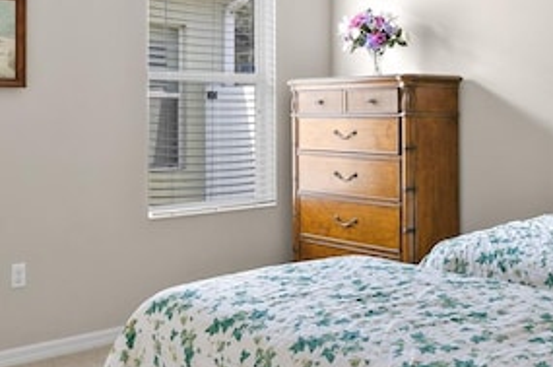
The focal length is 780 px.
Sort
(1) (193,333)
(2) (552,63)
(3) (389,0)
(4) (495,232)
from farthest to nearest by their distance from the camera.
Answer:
(3) (389,0)
(2) (552,63)
(4) (495,232)
(1) (193,333)

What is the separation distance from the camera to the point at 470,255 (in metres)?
3.24

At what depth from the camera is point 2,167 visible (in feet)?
12.6

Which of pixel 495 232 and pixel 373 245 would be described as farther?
pixel 373 245

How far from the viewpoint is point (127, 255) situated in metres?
4.32

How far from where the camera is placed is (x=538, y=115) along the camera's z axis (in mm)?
4090

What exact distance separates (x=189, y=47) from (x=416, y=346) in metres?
3.01

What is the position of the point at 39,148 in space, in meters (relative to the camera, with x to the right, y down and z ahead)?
(-1.18, -0.18, 3.94)

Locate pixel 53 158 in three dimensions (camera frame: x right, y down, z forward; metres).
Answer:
(-1.13, -0.13, 4.00)

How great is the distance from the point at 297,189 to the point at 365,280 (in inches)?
83.0

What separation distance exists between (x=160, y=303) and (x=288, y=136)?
2647 millimetres

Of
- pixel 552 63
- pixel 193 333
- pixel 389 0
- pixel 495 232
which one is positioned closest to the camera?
pixel 193 333

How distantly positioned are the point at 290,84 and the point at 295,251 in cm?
100

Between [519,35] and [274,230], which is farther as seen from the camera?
[274,230]

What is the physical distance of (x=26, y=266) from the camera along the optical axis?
13.0 feet

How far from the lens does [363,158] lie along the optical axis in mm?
4221

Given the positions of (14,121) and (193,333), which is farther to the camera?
(14,121)

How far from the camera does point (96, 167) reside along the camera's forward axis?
415cm

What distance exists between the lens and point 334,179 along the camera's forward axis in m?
4.42

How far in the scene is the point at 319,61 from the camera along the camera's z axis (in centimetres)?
512

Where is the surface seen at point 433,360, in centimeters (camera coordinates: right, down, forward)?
(36, 40, 182)

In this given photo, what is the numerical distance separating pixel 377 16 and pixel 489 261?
75.3 inches

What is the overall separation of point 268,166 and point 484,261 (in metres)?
2.01
